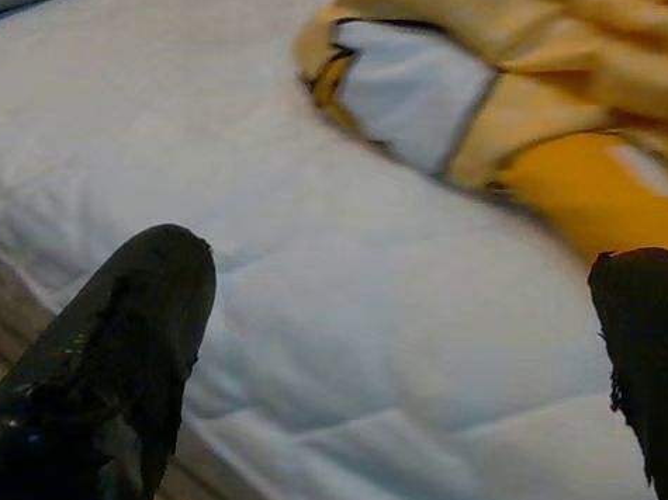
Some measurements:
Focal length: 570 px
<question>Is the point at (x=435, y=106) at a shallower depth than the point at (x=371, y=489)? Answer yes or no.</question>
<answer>No</answer>
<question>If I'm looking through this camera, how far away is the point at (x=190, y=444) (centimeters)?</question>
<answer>45.3 centimeters</answer>
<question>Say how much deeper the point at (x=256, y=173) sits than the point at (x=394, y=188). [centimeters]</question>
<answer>5.6 centimeters</answer>
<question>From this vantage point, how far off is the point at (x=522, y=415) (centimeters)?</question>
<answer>24.3 centimeters</answer>
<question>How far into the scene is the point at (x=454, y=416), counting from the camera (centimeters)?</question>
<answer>25.7 centimeters</answer>
